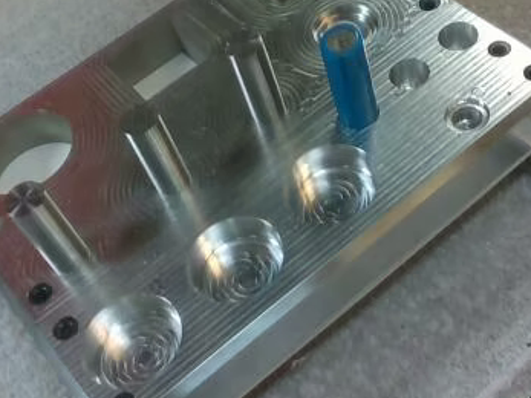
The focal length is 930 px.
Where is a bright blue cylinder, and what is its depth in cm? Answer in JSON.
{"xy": [342, 42], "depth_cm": 37.9}
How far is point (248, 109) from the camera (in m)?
0.43
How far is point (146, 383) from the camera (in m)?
0.36
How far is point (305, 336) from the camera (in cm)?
39.0
